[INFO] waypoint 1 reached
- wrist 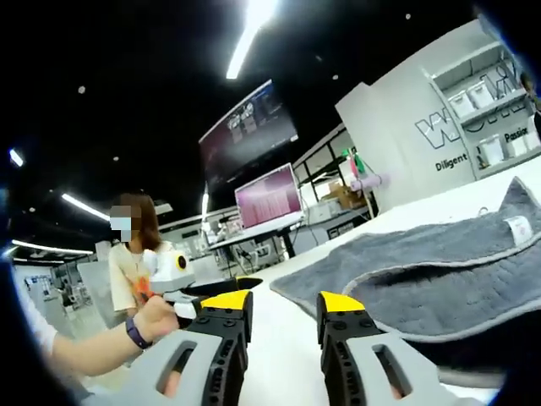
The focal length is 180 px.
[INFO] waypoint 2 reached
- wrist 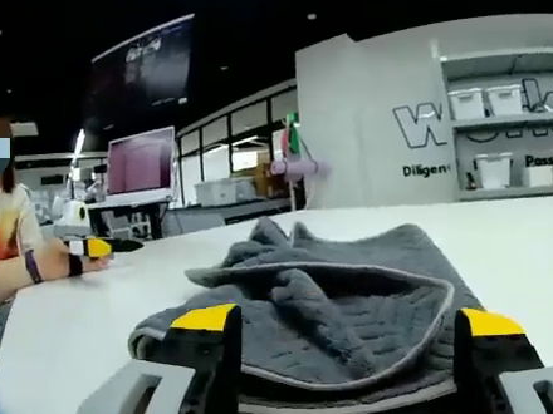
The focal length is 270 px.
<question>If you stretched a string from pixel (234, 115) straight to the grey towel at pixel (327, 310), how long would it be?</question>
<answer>They're about 512 cm apart.</answer>
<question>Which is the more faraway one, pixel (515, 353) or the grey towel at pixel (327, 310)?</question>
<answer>My answer is the grey towel at pixel (327, 310).</answer>
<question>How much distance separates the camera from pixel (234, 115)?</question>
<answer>Around 487 cm.</answer>
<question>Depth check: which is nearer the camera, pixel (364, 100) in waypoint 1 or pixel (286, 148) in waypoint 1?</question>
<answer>Pretty sure it's pixel (286, 148) in waypoint 1.</answer>
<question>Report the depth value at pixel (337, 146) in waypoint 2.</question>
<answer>279 cm.</answer>
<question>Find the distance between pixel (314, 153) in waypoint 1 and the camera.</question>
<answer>Maybe 441 cm.</answer>
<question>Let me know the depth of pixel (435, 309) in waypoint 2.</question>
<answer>The depth is 13 cm.</answer>
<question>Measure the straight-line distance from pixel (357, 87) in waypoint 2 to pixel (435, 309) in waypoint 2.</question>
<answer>The distance is about 297 cm.</answer>
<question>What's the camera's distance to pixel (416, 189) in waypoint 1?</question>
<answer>I'd say 204 cm.</answer>
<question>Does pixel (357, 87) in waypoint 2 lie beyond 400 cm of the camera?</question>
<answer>nope</answer>
